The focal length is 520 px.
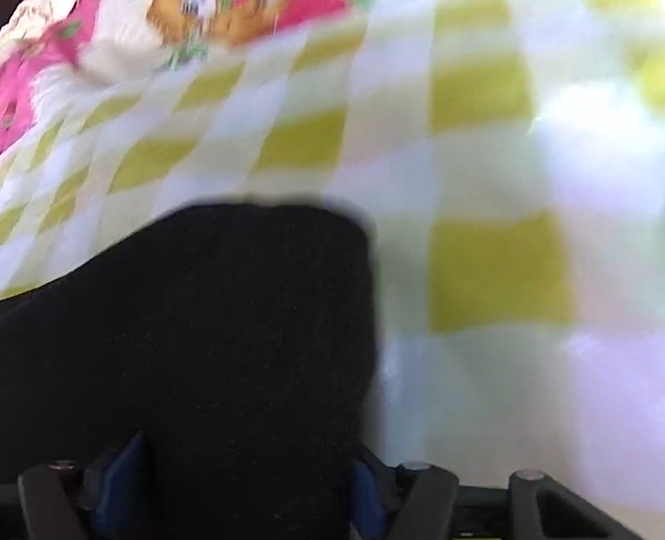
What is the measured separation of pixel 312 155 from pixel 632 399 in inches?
7.76

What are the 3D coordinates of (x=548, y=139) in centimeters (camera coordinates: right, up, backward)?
(9.7, 5.8, -21.5)

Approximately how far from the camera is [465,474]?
0.149m

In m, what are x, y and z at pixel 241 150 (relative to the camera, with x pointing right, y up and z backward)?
(-0.053, 0.073, -0.310)

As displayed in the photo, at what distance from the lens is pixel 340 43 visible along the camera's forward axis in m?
0.355

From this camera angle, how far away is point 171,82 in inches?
17.37

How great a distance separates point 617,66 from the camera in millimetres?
226

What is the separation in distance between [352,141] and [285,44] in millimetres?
177

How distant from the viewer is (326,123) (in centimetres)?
29.2

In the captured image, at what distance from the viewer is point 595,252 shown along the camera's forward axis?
0.576ft

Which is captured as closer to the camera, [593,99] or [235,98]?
[593,99]

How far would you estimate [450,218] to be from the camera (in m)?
0.210

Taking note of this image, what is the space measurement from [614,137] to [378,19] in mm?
215

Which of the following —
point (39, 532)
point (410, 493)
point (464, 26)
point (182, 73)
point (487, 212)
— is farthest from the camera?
point (182, 73)

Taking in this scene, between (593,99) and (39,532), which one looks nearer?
(39,532)

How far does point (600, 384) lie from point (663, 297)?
40mm

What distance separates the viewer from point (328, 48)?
356 mm
